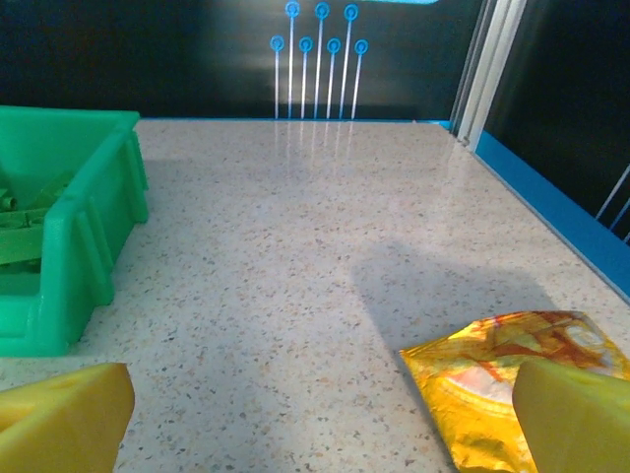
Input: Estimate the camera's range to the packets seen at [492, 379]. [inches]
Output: 7.2in
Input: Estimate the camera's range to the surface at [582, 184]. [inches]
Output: 15.8in
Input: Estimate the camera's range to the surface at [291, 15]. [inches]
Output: 18.5in
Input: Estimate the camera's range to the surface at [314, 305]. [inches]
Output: 10.0in
